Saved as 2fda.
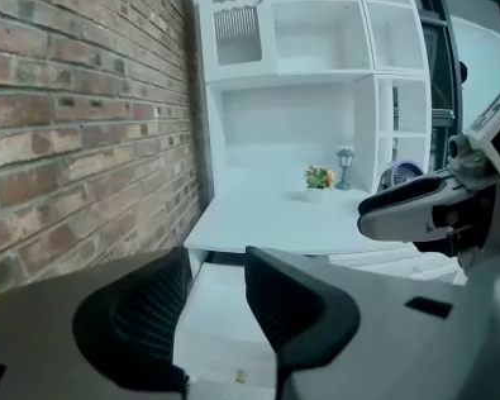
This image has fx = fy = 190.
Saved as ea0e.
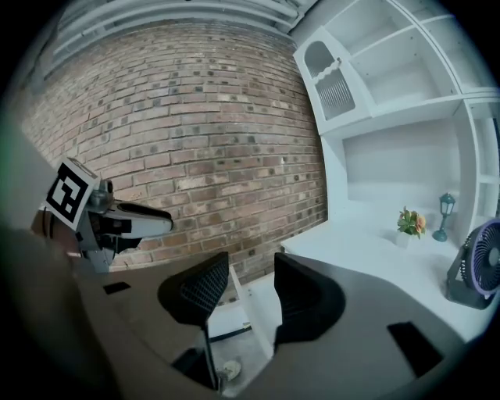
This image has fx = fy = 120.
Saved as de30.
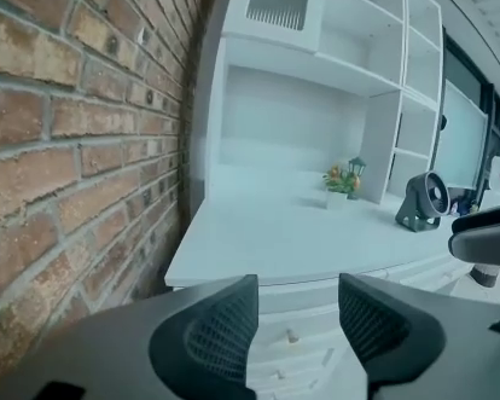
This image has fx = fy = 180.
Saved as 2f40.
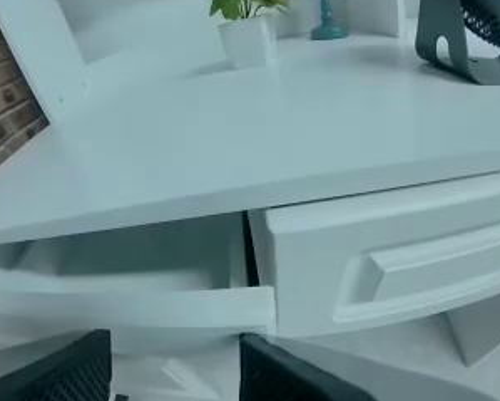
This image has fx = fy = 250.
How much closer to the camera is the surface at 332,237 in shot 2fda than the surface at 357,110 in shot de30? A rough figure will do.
251 mm

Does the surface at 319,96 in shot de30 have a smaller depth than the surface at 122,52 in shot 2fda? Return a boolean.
false

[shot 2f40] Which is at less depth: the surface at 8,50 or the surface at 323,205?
the surface at 323,205

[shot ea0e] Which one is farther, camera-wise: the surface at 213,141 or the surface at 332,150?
the surface at 332,150

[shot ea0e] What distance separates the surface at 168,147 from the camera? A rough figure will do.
428 mm

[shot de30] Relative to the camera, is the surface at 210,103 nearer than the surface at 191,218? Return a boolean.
true

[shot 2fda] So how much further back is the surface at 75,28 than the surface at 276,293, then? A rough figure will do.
89 mm

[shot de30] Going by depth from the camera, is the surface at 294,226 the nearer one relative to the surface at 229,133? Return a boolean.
true

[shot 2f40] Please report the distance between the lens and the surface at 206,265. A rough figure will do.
337 mm

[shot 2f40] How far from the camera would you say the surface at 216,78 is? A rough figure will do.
331 mm

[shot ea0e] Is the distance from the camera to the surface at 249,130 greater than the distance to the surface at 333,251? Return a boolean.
true

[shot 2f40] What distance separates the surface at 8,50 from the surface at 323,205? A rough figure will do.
785 mm

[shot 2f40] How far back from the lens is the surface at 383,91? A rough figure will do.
206 mm

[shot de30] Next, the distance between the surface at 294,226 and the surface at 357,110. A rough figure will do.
820 mm

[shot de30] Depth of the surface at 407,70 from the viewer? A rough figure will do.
631 mm

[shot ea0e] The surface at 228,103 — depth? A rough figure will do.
504 mm

